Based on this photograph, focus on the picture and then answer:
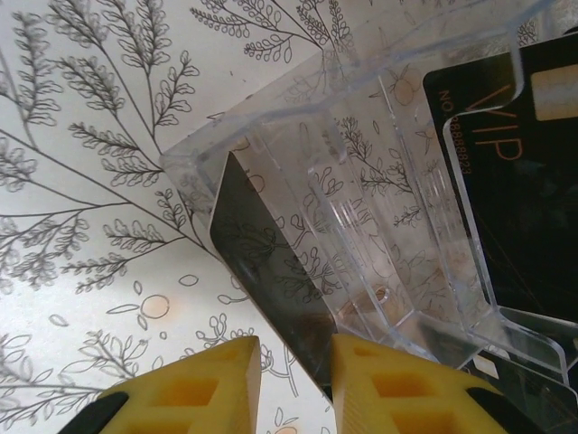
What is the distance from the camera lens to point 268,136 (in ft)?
0.397

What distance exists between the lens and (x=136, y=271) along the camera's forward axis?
0.113m

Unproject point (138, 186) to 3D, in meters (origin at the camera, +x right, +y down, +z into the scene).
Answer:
(-0.046, -0.009, 0.107)

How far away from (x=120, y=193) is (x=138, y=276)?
2.8 centimetres

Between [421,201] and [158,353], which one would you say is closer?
[158,353]

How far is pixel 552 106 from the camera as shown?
0.071 metres

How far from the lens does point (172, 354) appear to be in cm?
12.6

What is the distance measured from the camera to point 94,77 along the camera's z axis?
9.4cm

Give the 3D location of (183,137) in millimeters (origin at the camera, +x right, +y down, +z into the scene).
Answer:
(-33, -24, 109)

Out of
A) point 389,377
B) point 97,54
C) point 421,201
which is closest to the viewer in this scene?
point 389,377

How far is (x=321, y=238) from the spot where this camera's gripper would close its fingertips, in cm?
5.6

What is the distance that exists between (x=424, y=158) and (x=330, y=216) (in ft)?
0.171

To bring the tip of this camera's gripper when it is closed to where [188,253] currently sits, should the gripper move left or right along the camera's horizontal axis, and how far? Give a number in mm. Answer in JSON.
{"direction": "left", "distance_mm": 36}

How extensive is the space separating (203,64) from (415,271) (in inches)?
5.19

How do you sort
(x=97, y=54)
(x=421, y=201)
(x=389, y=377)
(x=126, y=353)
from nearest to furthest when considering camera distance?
(x=389, y=377)
(x=97, y=54)
(x=126, y=353)
(x=421, y=201)

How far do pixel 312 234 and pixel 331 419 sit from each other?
101mm

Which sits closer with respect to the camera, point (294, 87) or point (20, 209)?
point (20, 209)

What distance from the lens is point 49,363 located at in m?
0.109

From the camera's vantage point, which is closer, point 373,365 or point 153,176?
point 373,365

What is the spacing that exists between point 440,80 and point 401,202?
0.079 metres

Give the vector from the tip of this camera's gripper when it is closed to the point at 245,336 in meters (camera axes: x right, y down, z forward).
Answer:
(-0.013, -0.006, -0.005)

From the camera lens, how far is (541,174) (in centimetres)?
8.0

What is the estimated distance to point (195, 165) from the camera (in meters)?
0.112

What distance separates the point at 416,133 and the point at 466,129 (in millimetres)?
67

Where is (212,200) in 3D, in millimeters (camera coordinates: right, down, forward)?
(-26, -5, 118)

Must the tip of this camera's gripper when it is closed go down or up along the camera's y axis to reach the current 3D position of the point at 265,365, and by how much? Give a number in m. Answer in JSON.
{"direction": "down", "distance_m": 0.026}

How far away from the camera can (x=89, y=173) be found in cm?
10.0
